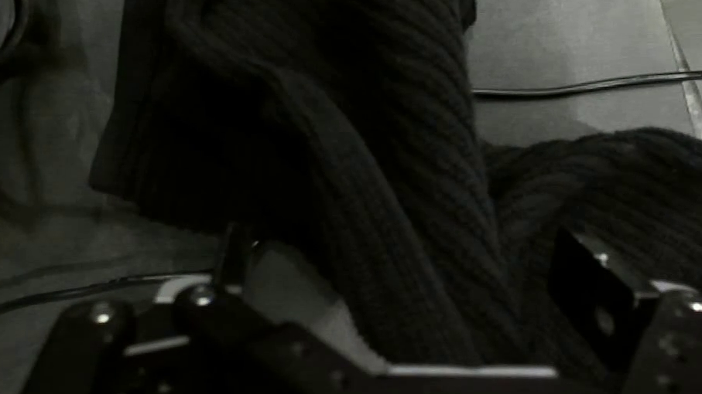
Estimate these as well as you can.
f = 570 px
estimated 3D distance, point (335, 74) to point (1, 147):
20.6 cm.
closer to camera (point (427, 41) vs point (335, 74)):
Point (427, 41).
measured distance point (330, 297) to point (427, 41):
16.3 cm.
less depth (point (330, 297) vs point (623, 245)):
Point (623, 245).
deeper object, point (152, 271) vs point (649, 204):
Point (152, 271).
viewer distance to point (1, 147):
28.4 cm.
d(point (152, 271), point (649, 204)):
22.1 cm.
